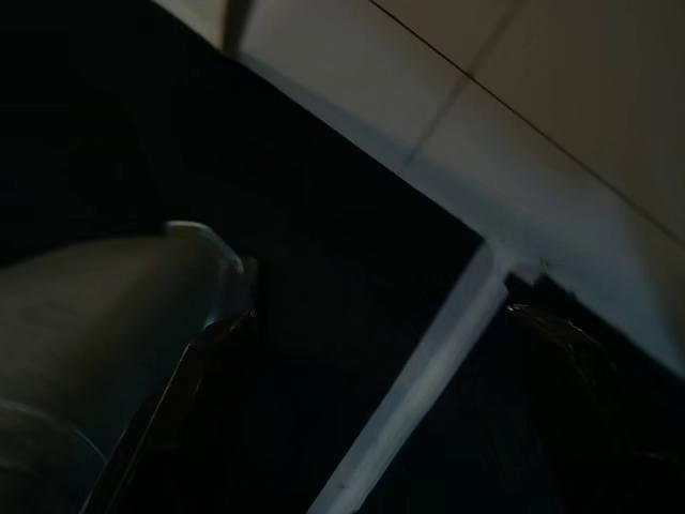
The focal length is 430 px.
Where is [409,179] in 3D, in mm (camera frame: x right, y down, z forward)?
(90, -104, 617)

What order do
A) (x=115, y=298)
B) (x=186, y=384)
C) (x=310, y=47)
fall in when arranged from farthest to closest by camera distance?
(x=310, y=47) > (x=115, y=298) > (x=186, y=384)

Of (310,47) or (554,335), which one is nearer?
(554,335)

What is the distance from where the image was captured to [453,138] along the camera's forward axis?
0.625 metres

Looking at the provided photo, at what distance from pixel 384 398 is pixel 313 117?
405 mm

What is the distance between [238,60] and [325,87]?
0.401 feet

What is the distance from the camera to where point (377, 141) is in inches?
24.05

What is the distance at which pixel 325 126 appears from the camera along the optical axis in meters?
0.604

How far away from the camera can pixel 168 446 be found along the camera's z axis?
64 millimetres

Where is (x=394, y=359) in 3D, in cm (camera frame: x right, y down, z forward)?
(6.9, 15.0, 61.8)

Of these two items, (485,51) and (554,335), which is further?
(485,51)

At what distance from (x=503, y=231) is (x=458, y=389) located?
0.236 meters

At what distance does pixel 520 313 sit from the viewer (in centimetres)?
10.1

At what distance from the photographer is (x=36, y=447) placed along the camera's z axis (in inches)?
3.87

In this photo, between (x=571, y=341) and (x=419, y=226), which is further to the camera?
(x=419, y=226)

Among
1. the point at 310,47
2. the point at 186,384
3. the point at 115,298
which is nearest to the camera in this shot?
the point at 186,384

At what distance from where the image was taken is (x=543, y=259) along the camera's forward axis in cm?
64.2

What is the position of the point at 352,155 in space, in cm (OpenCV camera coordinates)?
(1.0, -13.5, 60.9)

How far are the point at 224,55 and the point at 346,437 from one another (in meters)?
0.549

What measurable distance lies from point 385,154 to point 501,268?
23.4cm

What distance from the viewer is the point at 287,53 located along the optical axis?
1.927 feet

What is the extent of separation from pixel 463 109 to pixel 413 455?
1.645 feet

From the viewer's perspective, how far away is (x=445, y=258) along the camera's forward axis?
624 mm
